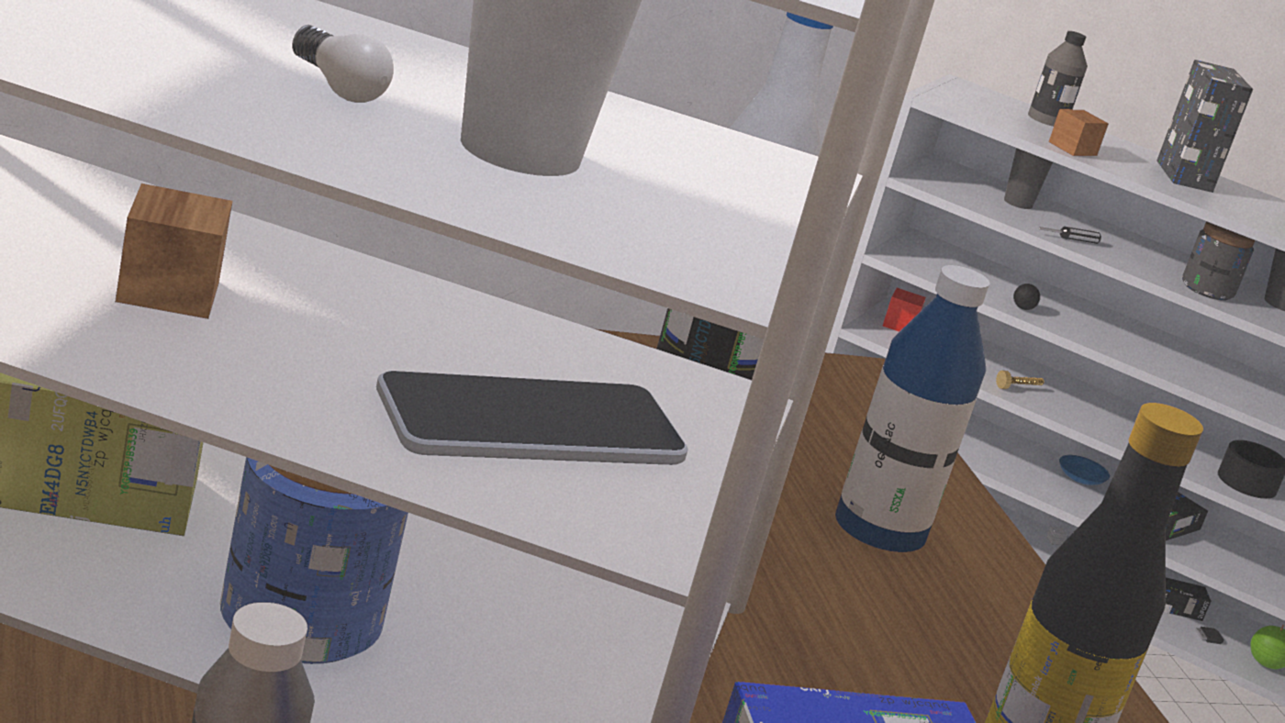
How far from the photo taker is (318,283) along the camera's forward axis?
1.059m

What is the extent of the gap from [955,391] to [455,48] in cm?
37.1

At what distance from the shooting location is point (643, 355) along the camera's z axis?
1076 millimetres

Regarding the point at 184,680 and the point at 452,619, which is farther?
the point at 452,619

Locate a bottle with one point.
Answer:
(917,418)

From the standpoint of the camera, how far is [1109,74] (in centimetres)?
361.3

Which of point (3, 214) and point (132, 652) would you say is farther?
point (3, 214)

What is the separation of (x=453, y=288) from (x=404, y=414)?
0.175 m

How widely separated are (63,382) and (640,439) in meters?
0.271

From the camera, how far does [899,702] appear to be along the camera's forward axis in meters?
0.771

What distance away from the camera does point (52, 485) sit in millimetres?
1031

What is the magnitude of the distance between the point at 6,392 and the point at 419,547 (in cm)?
23.6

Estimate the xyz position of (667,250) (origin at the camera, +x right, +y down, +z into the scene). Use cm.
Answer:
(1.1, -4.8, 85.8)

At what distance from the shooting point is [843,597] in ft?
3.850

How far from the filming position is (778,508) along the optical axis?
1254mm

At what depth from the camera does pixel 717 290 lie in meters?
0.831

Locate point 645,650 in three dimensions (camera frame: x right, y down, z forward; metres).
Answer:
(0.002, 0.154, 1.062)

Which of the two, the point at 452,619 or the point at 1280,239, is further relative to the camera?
the point at 1280,239
